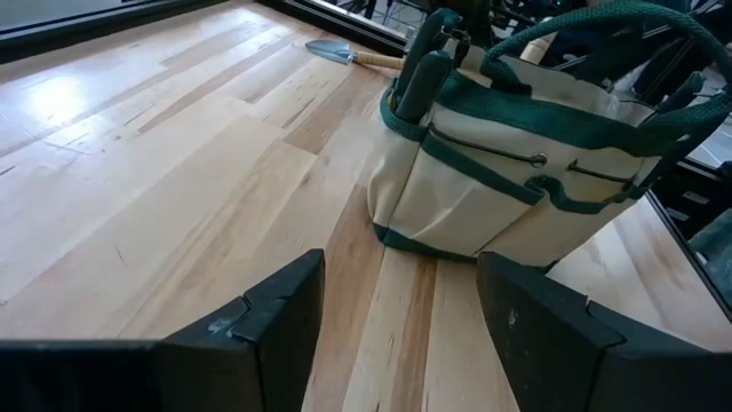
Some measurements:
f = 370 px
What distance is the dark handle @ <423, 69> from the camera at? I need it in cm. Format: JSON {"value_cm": 20.9}
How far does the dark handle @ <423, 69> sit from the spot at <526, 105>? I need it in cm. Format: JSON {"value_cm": 6.5}
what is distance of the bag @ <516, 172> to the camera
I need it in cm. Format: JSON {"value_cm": 23.4}
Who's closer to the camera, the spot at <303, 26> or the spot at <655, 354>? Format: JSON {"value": "spot at <655, 354>"}
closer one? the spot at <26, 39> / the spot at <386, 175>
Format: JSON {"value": "spot at <386, 175>"}
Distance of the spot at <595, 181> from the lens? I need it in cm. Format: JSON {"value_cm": 23.4}
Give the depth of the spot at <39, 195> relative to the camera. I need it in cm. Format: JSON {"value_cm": 24.1}
